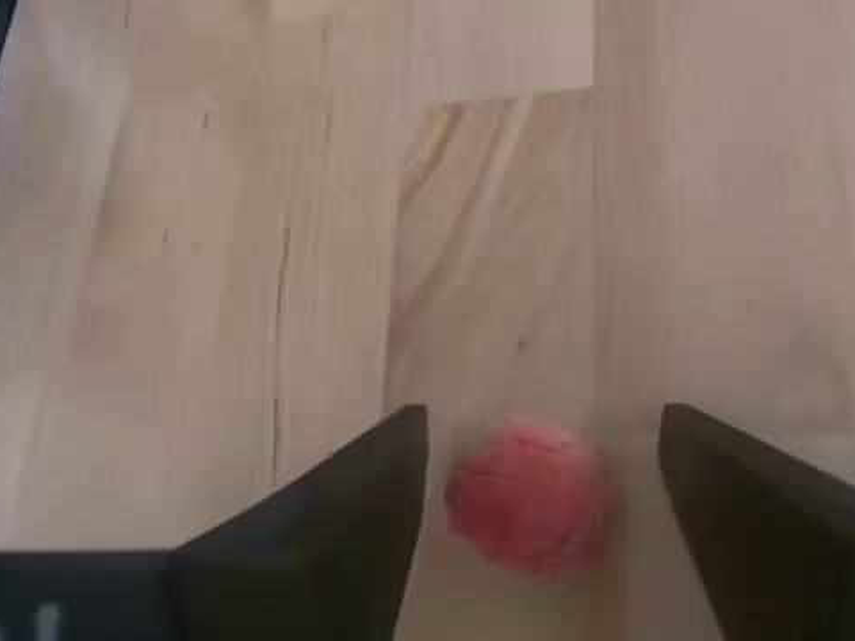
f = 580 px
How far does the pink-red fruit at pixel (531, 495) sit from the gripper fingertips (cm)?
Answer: 1.8 cm
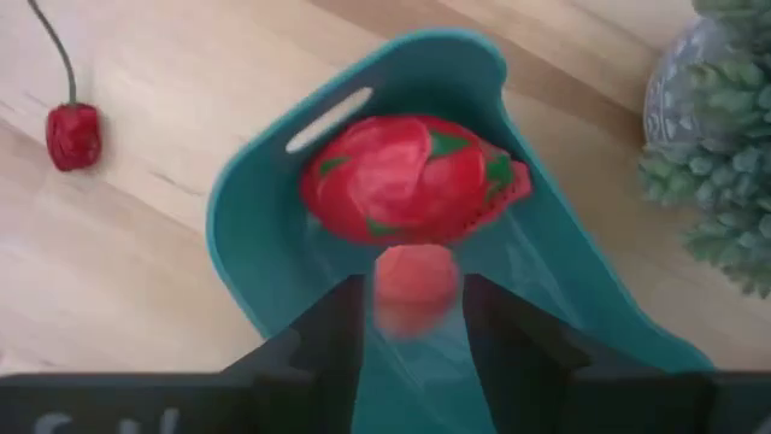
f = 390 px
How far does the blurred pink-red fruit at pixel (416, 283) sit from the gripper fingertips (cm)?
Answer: 0.8 cm
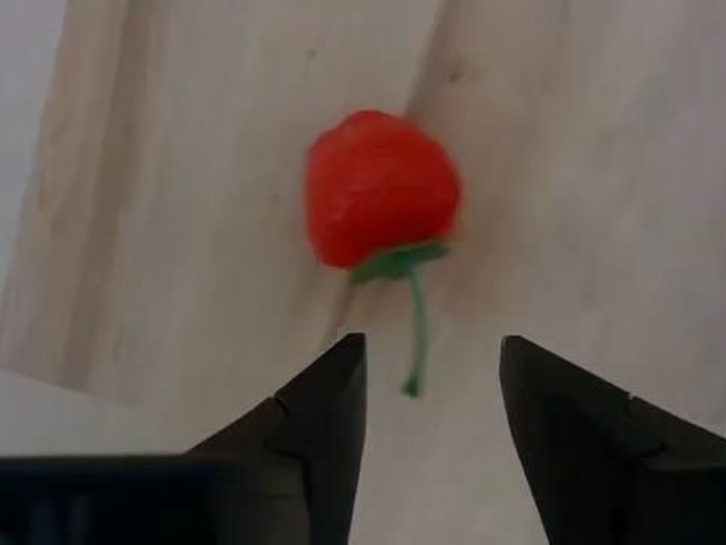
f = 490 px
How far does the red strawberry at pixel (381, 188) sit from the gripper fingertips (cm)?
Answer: 4.1 cm
